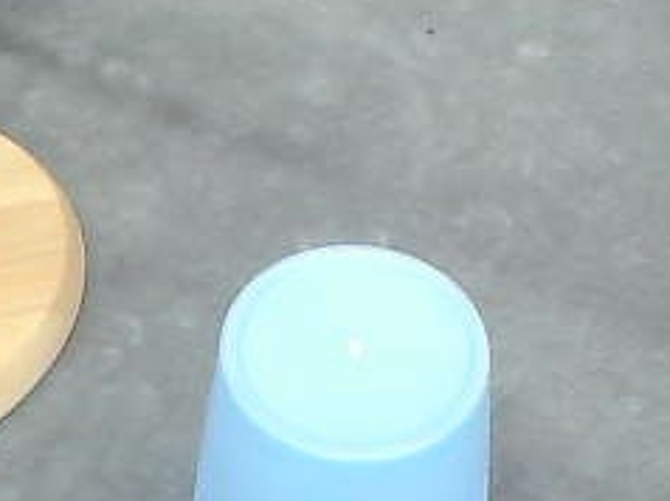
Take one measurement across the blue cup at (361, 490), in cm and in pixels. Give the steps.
True size ≈ 6.4 cm
Edges: (197, 486), (484, 493)
Apparent size = sqrt((484 - 197)^2 + (493 - 486)^2) = 287 px
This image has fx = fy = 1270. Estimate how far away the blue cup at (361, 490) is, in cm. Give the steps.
Depth = focal length * true size / apparent size = 1270 * 6.4 / 287 = 28.3 cm
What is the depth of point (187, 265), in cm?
41.5
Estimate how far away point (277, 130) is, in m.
0.46
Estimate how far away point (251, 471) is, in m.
0.26
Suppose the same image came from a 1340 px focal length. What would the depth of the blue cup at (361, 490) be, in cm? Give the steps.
Depth = focal length * true size / apparent size = 1340 * 6.4 / 287 = 29.9 cm
